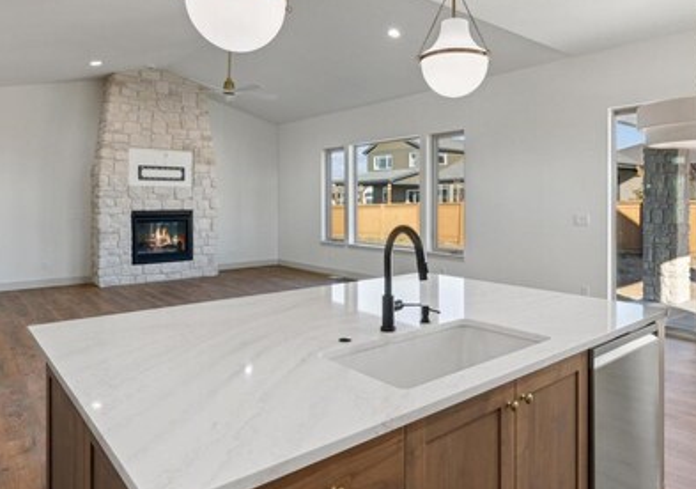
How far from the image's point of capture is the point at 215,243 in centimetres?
934

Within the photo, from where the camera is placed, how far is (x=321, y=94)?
8.28 metres

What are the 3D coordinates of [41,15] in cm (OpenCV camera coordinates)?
(-268, -202, 495)

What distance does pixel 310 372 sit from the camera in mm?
1459

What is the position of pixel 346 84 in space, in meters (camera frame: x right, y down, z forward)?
(-0.01, -2.28, 7.60)

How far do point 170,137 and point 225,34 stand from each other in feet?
25.6

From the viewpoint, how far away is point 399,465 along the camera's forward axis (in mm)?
1177

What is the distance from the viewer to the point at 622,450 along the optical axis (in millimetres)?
1883

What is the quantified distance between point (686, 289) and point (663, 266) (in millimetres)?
297

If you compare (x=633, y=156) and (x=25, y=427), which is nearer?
(x=25, y=427)

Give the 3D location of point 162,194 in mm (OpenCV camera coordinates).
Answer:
(-2924, -810, 8817)

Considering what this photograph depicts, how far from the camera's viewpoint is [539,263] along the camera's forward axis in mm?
5839

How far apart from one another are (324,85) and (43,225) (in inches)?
183

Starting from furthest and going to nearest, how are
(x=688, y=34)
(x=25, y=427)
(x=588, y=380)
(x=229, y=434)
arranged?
(x=688, y=34), (x=25, y=427), (x=588, y=380), (x=229, y=434)

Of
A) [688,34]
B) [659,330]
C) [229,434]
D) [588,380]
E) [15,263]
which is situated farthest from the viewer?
[15,263]

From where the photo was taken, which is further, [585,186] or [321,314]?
[585,186]

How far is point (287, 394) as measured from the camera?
1.31 meters

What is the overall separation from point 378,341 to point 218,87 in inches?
305

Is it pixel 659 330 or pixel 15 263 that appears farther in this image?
pixel 15 263

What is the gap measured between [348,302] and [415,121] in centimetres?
552

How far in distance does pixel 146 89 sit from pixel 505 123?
5637 millimetres

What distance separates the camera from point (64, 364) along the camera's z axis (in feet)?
5.19

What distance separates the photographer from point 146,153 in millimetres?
8643
